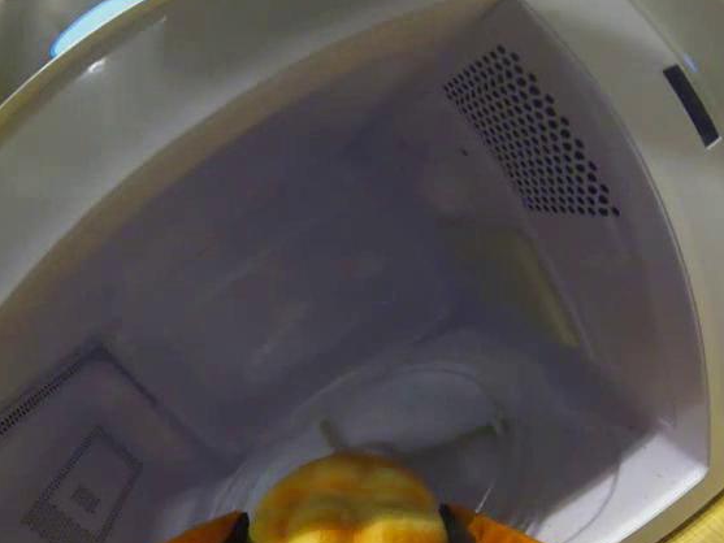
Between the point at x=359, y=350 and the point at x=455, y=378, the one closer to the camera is the point at x=455, y=378.
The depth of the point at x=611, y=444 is 13 centimetres.
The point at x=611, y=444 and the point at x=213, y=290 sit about 25 centimetres from each other.
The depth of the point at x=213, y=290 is 27 centimetres.
